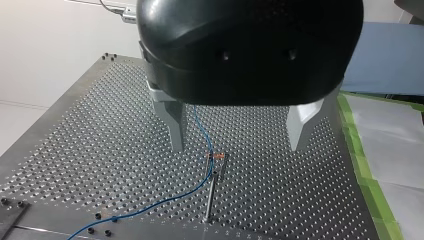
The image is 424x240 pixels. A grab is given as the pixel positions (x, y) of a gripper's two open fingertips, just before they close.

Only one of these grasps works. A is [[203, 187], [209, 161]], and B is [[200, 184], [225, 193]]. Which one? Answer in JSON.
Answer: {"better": "B", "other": "slips"}

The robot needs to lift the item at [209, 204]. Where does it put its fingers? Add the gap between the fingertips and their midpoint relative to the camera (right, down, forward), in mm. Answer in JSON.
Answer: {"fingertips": [[204, 187], [221, 190]], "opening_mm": 32, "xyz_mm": [-4, 108, 548]}

